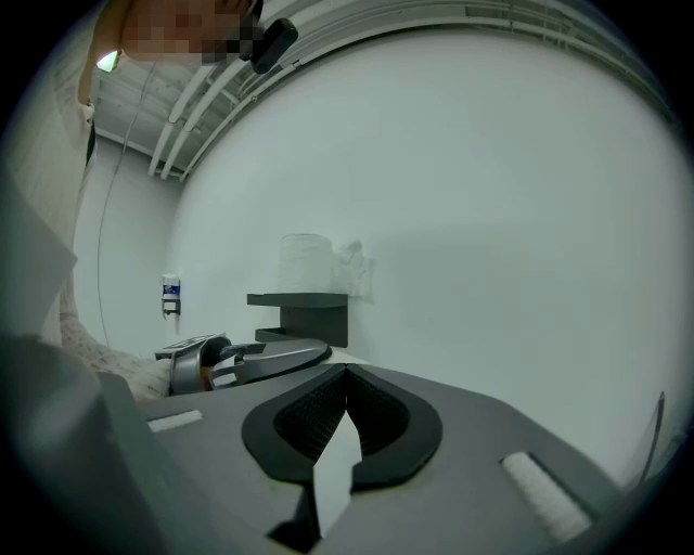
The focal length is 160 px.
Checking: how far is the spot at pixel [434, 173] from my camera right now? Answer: ~233 millimeters
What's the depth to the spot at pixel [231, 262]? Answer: ~457 millimeters
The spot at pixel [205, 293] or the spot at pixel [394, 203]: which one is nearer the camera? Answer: the spot at pixel [394, 203]
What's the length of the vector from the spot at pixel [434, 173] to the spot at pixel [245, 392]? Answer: ~350 millimeters
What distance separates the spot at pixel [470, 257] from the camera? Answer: ~206 millimeters
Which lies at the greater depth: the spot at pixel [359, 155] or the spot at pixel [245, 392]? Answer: the spot at pixel [359, 155]
